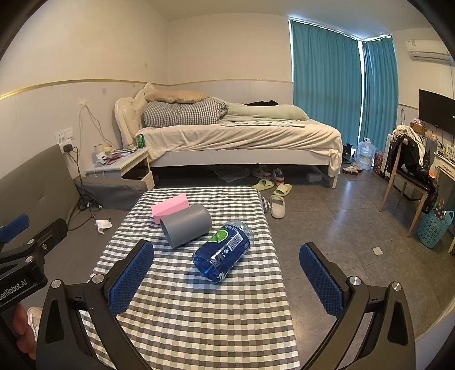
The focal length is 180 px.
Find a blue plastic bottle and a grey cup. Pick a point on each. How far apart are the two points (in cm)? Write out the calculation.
Blue plastic bottle: at (223, 254), depth ≈ 27.1 cm
Grey cup: at (185, 225), depth ≈ 34.6 cm
Offset in the image plane ≈ 8.5 cm
Depth offset = 34.6 − 27.1 = 7.5 cm
Distance = √(offset in the image plane² + depth offset²) = √(8.5² + 7.5²) = 11.3 cm
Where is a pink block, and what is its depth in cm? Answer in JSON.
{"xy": [170, 207], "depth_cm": 41.1}
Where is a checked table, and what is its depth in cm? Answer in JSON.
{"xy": [198, 313], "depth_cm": 22.7}
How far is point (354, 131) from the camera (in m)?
2.67
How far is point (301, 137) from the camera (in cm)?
137.1
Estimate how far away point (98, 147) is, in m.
1.04
